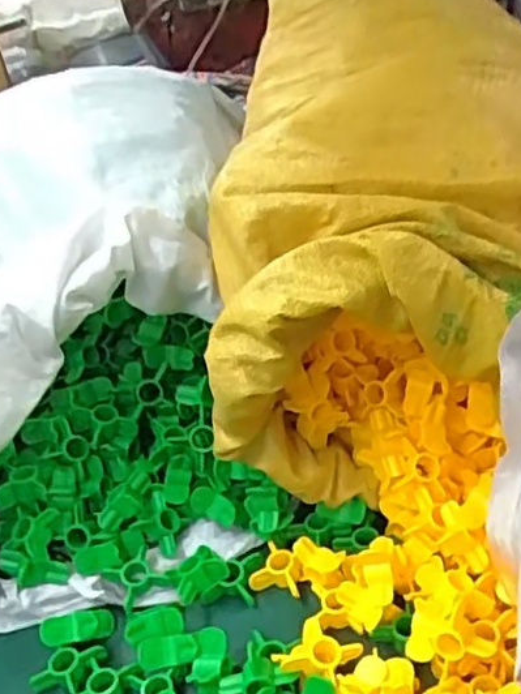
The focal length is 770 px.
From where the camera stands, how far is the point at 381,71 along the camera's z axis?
1.967 feet

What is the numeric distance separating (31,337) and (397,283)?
10.27 inches

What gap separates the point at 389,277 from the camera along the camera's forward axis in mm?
496

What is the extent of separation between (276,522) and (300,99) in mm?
341

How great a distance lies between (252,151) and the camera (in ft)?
1.995

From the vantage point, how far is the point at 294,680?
504 mm

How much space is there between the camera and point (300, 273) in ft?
1.702

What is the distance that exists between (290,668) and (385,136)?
0.388 metres

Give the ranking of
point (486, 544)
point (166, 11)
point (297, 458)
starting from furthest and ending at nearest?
point (166, 11)
point (297, 458)
point (486, 544)

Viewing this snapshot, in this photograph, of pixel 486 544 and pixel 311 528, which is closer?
pixel 486 544

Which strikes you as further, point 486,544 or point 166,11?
point 166,11

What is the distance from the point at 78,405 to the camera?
2.197 ft

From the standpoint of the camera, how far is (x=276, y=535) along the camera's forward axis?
2.037ft

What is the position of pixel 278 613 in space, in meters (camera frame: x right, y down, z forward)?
(0.014, 0.207, 0.584)

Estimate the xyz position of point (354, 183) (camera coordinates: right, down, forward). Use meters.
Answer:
(0.069, -0.117, 0.557)

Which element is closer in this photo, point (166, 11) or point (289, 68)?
point (289, 68)

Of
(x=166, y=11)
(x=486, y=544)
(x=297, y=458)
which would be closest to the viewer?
(x=486, y=544)

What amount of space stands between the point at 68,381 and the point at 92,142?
0.198 meters

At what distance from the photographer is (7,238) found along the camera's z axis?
0.659 metres

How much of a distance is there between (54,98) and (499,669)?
576 millimetres

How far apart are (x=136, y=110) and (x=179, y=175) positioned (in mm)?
90

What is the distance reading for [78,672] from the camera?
0.555m

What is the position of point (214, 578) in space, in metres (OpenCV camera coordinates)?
(-0.035, 0.179, 0.590)
